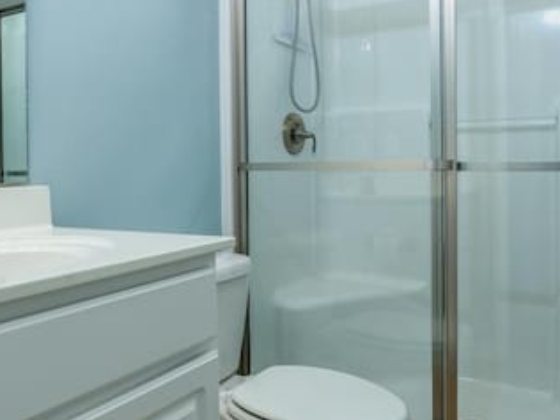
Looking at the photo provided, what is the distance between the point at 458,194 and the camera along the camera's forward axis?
1.69m

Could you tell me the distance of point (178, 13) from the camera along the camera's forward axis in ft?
5.59

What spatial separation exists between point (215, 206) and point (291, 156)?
334 millimetres

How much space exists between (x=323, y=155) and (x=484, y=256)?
0.65 meters

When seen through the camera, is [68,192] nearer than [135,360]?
No

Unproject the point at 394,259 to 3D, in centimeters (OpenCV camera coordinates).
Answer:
(38, 16, 191)

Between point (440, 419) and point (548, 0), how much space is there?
54.4 inches

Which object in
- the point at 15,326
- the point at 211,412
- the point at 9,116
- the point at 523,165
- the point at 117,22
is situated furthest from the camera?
the point at 523,165

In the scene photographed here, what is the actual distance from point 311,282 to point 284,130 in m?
0.57

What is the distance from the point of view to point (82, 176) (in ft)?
4.58

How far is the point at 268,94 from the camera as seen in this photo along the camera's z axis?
6.64 feet

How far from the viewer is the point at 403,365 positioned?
6.29 feet

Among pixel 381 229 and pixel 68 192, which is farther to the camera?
pixel 381 229

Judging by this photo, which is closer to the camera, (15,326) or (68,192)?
(15,326)

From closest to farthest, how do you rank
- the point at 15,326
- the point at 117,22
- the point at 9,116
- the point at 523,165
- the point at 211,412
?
the point at 15,326
the point at 211,412
the point at 9,116
the point at 117,22
the point at 523,165

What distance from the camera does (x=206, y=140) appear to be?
6.12 feet

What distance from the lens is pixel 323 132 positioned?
6.63ft

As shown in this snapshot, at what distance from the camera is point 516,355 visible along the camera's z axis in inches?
75.8

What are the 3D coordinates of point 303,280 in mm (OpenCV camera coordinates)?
(82, 255, 2065)

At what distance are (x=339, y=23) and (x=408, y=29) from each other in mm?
352

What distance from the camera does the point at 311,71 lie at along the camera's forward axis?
2.10 meters

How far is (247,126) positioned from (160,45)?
46 cm

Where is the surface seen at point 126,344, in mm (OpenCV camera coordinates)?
(-229, 197, 821)
